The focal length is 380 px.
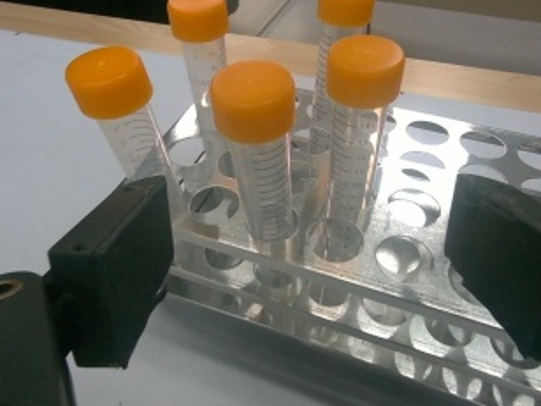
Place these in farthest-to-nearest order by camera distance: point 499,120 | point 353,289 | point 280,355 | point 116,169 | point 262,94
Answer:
point 499,120, point 116,169, point 280,355, point 353,289, point 262,94

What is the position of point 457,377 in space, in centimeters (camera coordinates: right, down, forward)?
(7.5, 6.9, 14.9)

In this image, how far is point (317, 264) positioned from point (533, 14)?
1.449 metres

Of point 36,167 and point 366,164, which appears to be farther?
point 36,167

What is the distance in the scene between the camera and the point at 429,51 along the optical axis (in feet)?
5.729

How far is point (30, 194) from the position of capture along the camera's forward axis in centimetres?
25.2

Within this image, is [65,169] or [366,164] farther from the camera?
[65,169]

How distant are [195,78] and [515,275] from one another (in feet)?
0.422

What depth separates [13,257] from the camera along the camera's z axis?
22.0 cm

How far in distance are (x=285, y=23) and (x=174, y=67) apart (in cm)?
184.8

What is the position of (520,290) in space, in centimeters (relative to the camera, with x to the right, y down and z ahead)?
(5.0, 1.7, 7.4)

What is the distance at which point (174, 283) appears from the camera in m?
0.187

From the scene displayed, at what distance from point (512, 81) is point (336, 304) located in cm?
34.3

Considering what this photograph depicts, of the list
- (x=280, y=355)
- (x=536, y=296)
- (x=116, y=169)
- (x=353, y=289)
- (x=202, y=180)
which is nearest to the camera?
(x=536, y=296)

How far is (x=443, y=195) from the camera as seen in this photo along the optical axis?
0.462 ft

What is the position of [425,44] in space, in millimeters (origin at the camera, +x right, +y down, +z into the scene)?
(746, -759, 1798)

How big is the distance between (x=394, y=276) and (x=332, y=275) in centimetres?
1.9

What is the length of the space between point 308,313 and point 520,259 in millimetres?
84

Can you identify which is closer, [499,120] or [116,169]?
[116,169]

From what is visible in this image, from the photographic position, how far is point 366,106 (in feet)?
0.335

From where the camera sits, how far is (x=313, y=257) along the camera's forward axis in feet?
0.413

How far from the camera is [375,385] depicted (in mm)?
166

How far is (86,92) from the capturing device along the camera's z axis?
0.102 metres
